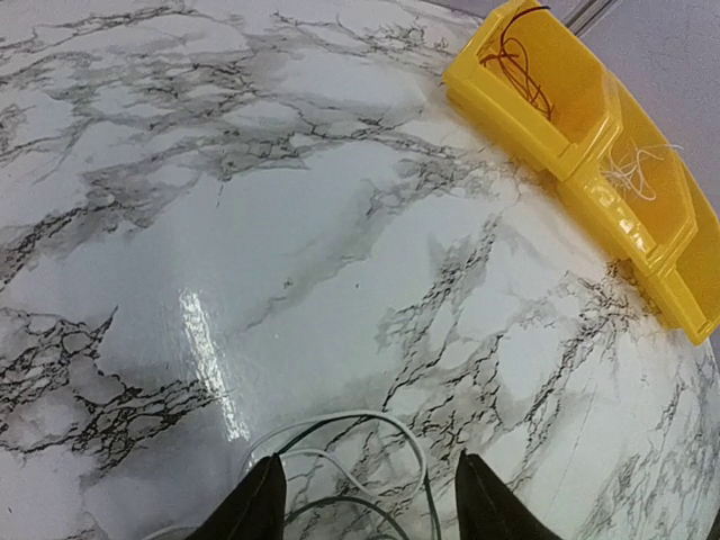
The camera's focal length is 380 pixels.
Compute the lateral displacement of the yellow plastic three-compartment bin at (666, 231) from the center of the fingertips. I need it in cm.

26.2 cm right

how far till the fingertips are even with the yellow plastic three-compartment bin at (666, 231)
I need it in cm.

About 19.3 cm

Tell me whether the yellow plastic three-compartment bin at (666, 231) is above or below the gripper axis in the wrist view, and how far. I need it in cm.

1.5 cm up

